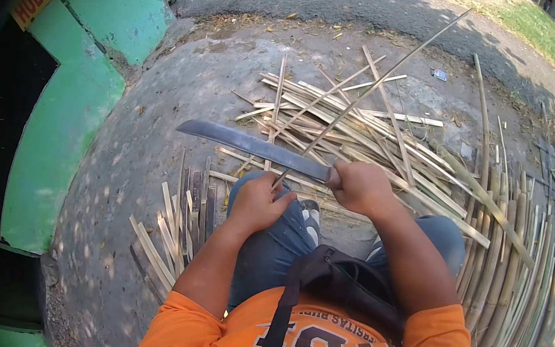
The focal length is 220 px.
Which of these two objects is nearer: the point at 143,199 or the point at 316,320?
the point at 316,320

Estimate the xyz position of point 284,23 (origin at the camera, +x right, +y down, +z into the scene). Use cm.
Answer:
(2.0, -109.8, 135.4)

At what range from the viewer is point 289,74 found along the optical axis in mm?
1126

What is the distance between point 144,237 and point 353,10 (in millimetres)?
1855

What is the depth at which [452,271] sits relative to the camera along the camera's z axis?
30.2 centimetres

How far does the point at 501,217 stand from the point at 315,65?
1.198m

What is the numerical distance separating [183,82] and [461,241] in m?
1.535

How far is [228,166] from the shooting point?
942 millimetres

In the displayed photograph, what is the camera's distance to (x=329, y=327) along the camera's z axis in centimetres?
26.5

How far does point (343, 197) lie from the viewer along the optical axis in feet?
1.234

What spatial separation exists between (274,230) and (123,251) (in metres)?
0.887

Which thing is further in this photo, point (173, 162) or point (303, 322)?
point (173, 162)

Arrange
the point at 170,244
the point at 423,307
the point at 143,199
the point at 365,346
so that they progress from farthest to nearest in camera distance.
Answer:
the point at 143,199 → the point at 170,244 → the point at 423,307 → the point at 365,346

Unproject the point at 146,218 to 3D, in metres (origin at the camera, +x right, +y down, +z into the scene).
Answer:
(-0.611, 0.192, 0.880)

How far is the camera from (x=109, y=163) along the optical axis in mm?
1053

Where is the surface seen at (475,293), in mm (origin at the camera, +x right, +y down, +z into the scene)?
(776, 464, 509)

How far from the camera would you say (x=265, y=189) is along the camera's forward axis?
1.261 ft

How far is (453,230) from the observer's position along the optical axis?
32.9 cm

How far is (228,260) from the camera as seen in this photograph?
339mm

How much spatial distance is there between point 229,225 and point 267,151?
14.1 cm

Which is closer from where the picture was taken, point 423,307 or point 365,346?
point 365,346

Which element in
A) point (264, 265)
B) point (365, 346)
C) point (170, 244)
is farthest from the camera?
point (170, 244)

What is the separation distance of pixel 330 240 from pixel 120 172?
1.136 m
